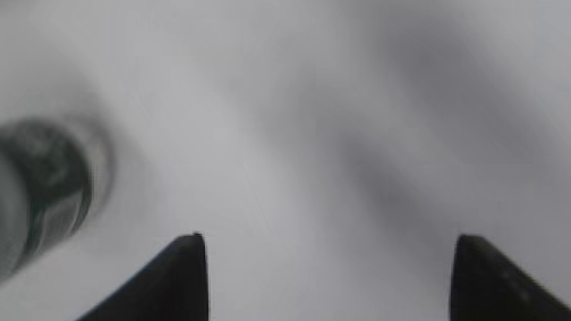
Within the frame, could more equal-width items be lined up side by side to the right of the bottle near <30, 177> than to its left?
yes
Which side of the bottle near <30, 177> do I put my fingers on to slide it farther from the gripper, left or right, in the camera view?
right
